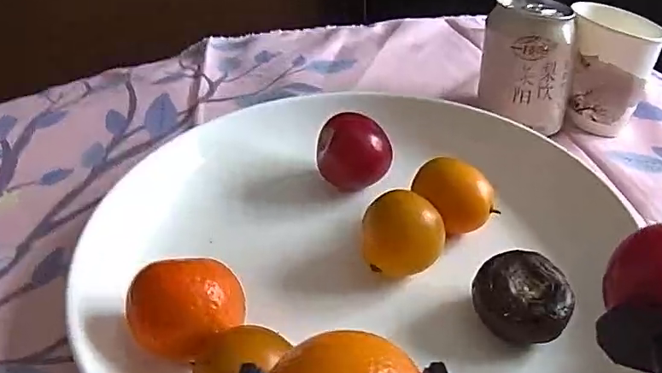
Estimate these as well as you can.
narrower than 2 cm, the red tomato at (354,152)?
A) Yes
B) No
B
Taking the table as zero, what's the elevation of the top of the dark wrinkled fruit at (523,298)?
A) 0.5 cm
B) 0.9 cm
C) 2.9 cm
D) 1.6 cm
C
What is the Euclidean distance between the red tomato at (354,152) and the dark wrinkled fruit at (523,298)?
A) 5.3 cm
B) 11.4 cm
B
